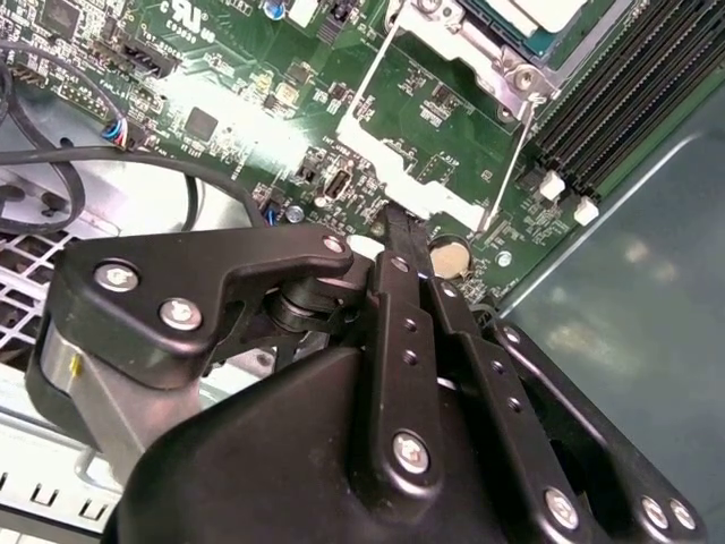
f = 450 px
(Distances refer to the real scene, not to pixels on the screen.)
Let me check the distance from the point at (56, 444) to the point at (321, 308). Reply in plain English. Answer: It comes to 12.3 centimeters.
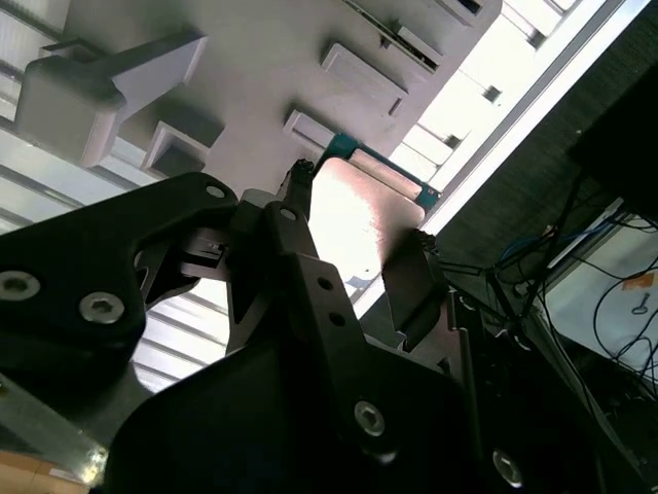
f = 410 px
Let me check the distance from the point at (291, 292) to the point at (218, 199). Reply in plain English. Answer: It comes to 3.6 centimeters.
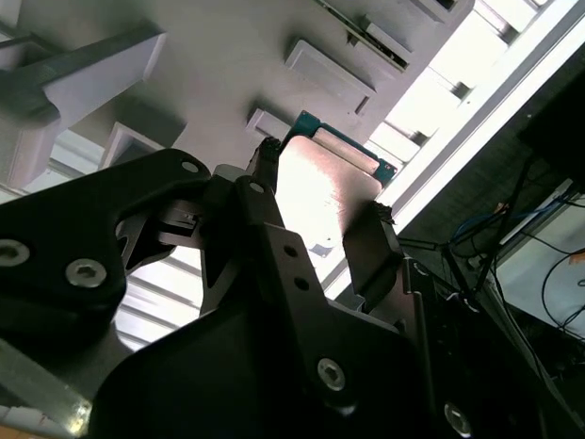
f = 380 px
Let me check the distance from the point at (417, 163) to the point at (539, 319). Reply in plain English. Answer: It comes to 159.1 centimeters.
